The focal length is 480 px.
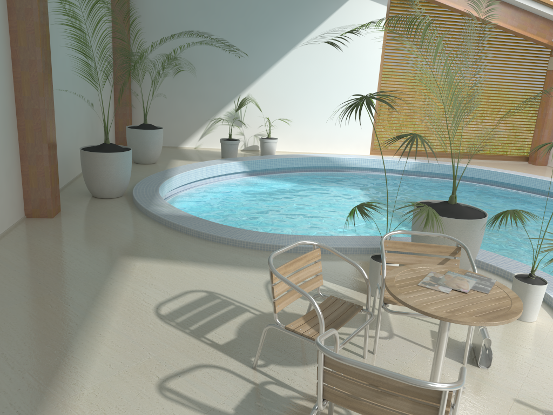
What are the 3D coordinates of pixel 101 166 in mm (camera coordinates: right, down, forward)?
(-2249, -523, 6147)

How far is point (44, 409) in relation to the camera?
252 cm

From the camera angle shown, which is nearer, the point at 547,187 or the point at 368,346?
the point at 368,346

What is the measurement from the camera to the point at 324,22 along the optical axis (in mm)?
10286

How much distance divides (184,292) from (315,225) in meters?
3.11

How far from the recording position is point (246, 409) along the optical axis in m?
2.62

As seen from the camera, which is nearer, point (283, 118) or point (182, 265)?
point (182, 265)

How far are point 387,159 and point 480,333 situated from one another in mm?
7645

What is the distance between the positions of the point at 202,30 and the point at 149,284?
746 centimetres

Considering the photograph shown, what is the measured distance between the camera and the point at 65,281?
156 inches

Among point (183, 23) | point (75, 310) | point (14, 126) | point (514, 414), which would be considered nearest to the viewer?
point (514, 414)

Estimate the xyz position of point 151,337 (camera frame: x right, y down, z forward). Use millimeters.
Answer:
(-848, 880, 3247)

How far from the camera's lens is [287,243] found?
4.96 metres

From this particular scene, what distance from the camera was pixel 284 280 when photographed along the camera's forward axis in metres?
2.67

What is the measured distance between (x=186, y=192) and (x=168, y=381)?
17.8 feet

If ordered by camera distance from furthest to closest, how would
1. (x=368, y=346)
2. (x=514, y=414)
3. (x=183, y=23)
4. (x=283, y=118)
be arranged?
1. (x=283, y=118)
2. (x=183, y=23)
3. (x=368, y=346)
4. (x=514, y=414)

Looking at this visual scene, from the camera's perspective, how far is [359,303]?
3.93 metres

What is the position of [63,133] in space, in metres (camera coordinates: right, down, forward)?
(-2.99, -1.04, 6.73)

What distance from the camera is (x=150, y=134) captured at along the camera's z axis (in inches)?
334

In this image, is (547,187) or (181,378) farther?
(547,187)

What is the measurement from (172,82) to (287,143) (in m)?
2.84

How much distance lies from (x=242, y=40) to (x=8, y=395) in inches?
350

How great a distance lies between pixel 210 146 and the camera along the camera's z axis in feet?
35.3
